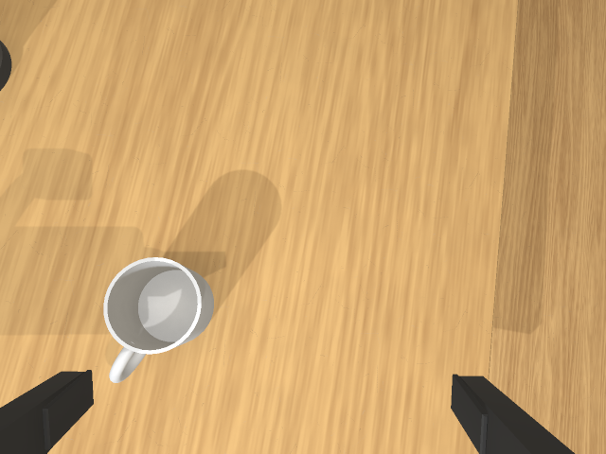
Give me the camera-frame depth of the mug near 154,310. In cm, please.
42.6 cm
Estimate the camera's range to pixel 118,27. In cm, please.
48.4 cm
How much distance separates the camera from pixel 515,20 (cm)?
53.2 cm
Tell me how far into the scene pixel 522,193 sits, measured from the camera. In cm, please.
117.1 cm
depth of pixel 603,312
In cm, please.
112.7 cm
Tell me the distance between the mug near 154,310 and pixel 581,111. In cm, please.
132.3 cm
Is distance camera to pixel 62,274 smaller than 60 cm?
yes
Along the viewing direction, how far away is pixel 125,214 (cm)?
44.6 cm
